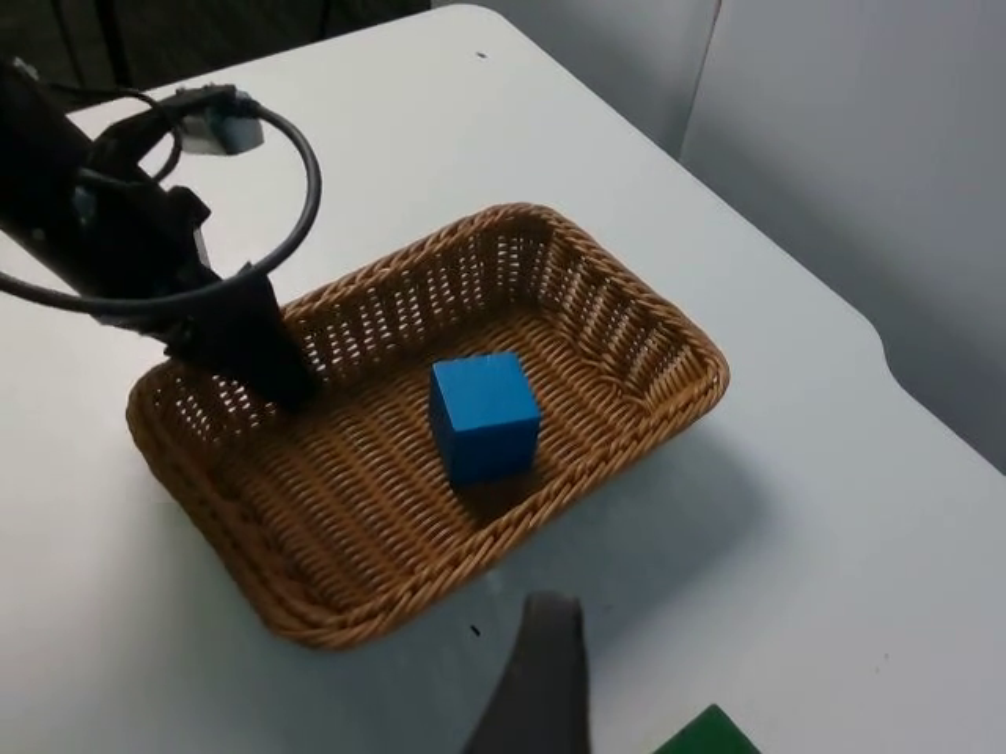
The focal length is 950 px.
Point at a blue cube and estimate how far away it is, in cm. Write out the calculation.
Position in the image: (483, 409)
Opposite edges: (475, 356), (494, 479)
Size in the image = sqrt((494 - 475)^2 + (479 - 356)^2) = 124 px
Real size ≈ 7.2 cm
Depth = focal length * real size / size in the image = 950 * 7.2 / 124 = 55.2 cm
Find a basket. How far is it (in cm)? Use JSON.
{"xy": [326, 506], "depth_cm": 53.3}
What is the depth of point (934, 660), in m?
0.523
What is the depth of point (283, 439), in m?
0.559
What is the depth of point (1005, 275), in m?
0.636
